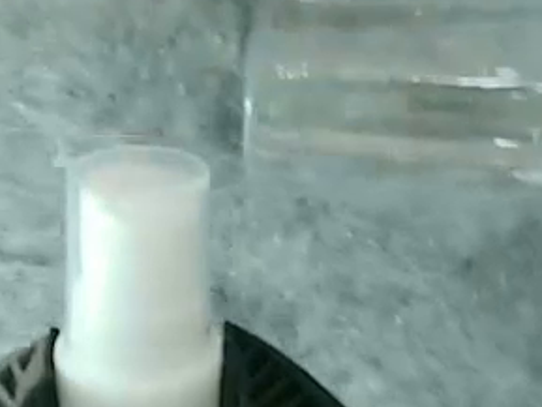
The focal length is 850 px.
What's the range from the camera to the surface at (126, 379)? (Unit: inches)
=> 4.6 in.
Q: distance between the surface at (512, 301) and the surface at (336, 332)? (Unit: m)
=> 0.039 m.
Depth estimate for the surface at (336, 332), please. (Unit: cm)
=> 20.0 cm.
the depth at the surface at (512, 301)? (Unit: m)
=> 0.196 m.
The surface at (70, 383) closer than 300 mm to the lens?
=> Yes.
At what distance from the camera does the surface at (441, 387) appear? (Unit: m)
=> 0.199 m.
